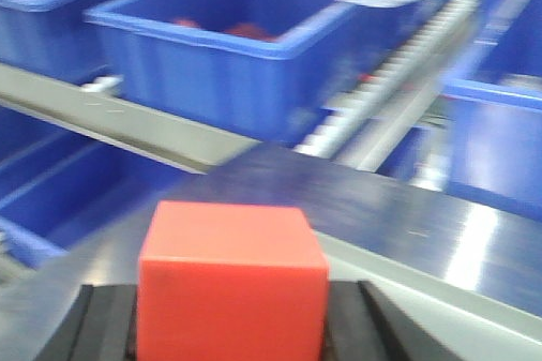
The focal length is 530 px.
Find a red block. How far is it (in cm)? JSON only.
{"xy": [231, 288], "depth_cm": 9.7}
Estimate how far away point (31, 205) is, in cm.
133.2
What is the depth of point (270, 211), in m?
0.120
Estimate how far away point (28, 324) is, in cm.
42.8
